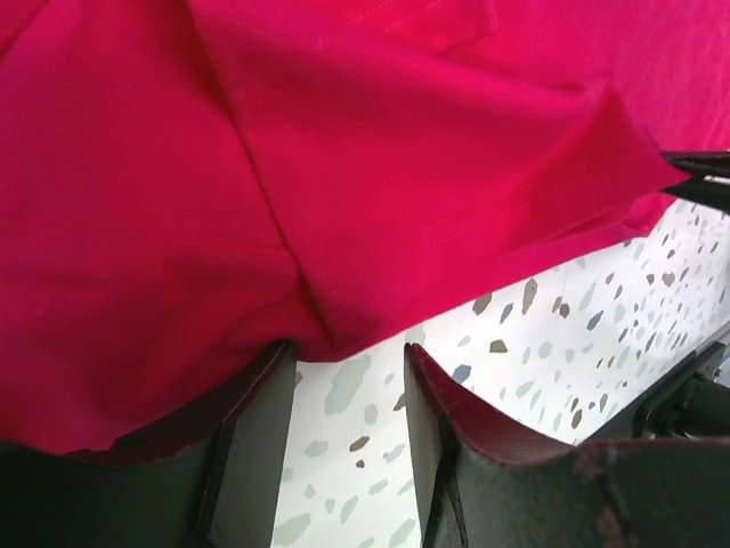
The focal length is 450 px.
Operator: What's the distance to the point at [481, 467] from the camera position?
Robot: 4.8 centimeters
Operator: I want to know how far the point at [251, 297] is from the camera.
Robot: 13.1 centimeters
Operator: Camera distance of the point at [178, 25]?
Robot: 9.8 centimeters
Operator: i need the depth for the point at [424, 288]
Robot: 16.6 centimeters
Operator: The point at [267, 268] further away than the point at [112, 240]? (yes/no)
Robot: yes
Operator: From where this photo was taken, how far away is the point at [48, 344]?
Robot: 10.1 centimeters
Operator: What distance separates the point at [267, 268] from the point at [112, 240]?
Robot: 4.1 centimeters
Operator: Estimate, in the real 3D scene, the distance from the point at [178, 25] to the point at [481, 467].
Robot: 10.7 centimeters
